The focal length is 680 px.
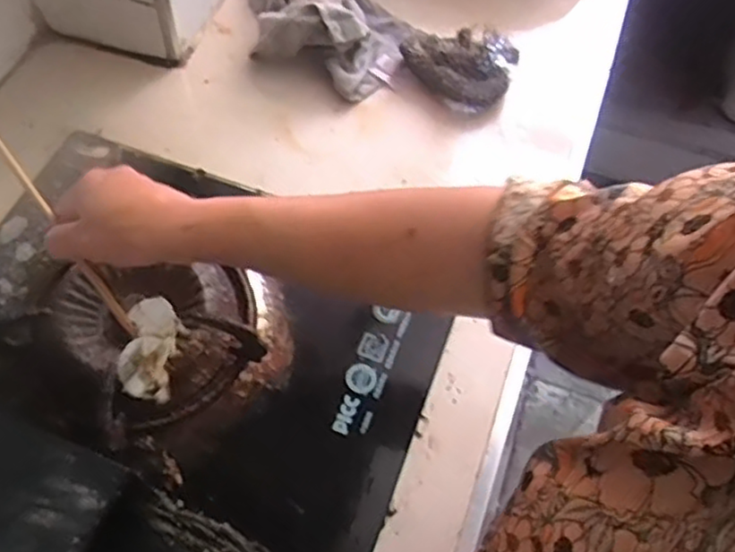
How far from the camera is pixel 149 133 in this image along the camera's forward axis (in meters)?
0.679

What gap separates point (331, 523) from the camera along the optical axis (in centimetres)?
48.7

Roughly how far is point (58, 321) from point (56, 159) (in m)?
0.207

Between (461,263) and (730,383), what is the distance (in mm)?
182

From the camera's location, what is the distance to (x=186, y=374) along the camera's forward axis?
516 mm

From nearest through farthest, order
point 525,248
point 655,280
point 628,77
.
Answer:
point 655,280 < point 525,248 < point 628,77

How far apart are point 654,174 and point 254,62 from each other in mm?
1342

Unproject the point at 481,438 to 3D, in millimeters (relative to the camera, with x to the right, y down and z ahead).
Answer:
(87, 125, 536)

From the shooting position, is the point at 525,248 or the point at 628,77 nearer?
the point at 525,248

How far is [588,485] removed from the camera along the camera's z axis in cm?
28.3

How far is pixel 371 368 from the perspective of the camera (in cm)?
55.2

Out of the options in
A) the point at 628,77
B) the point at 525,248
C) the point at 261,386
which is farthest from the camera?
the point at 628,77

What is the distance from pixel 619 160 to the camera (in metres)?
1.750

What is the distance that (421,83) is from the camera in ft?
2.350

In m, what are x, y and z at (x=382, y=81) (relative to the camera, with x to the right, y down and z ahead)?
(0.015, -0.206, 0.726)

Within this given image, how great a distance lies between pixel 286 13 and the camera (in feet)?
2.289

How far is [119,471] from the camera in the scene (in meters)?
0.411

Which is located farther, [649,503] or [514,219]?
[514,219]

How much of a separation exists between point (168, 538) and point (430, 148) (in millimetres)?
430

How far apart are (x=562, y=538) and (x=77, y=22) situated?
697 mm

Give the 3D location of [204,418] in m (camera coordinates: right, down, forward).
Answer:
(-0.124, 0.108, 0.512)

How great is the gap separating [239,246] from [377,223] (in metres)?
0.083

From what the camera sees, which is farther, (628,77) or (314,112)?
(628,77)
